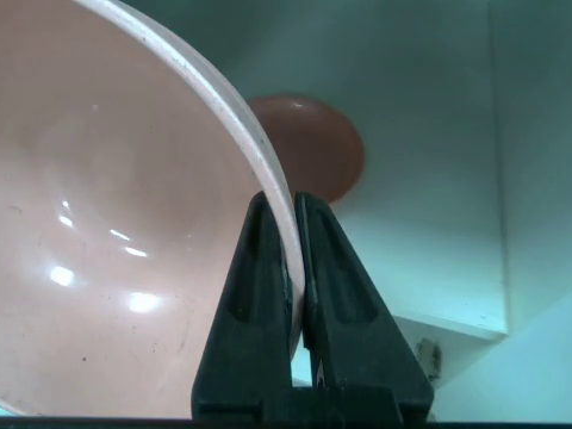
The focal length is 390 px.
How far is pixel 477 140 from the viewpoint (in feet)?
1.41

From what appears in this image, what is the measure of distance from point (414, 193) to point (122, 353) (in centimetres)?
30.4

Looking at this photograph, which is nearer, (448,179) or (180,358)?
(180,358)

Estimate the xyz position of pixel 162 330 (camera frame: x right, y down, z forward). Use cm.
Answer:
(-5.1, 4.8, 15.9)

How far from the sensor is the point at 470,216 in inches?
14.34

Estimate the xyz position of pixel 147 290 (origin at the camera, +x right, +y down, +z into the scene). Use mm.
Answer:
(-60, 32, 163)

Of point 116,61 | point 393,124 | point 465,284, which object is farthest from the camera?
point 393,124

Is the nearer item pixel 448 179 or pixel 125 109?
pixel 125 109

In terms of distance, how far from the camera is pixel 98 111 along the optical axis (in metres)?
0.14

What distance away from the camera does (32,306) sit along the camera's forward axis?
0.518 feet

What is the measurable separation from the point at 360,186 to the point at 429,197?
65 millimetres

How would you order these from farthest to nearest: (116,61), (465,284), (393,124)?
(393,124) > (465,284) > (116,61)

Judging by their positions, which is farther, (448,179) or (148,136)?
(448,179)

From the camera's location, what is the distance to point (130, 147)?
5.75 inches

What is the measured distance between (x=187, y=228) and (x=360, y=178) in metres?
0.27

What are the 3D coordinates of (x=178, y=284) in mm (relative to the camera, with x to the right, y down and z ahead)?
(-45, 29, 160)

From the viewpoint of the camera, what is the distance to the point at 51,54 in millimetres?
126

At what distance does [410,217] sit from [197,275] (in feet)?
0.84

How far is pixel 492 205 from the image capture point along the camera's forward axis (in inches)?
14.65

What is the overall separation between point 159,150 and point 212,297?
60 millimetres

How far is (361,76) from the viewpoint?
20.19 inches

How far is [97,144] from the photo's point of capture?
0.15 metres

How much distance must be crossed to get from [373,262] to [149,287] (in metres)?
0.21
